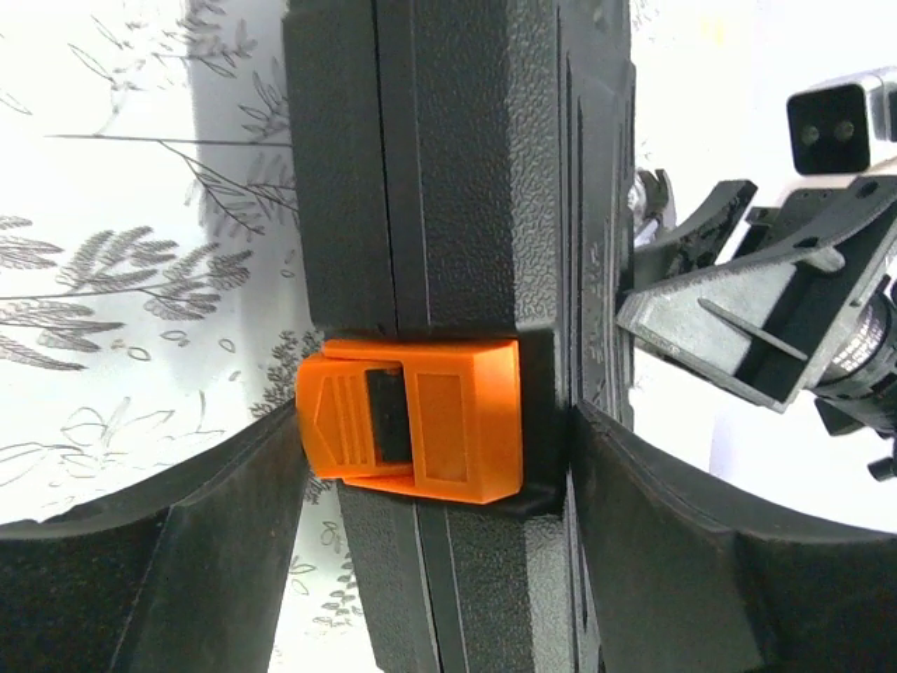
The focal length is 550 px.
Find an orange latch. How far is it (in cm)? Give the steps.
Pixel: (463, 386)
Opposite edges: (299, 422), (520, 422)
Size in the image = 520 - 299 = 221 px
Physical size: about 5.4 cm
Distance from the camera = focal length * physical size / size in the image = 550 * 5.4 / 221 = 13.4 cm
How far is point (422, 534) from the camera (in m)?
0.15
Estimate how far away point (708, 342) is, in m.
0.22
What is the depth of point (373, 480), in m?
0.14
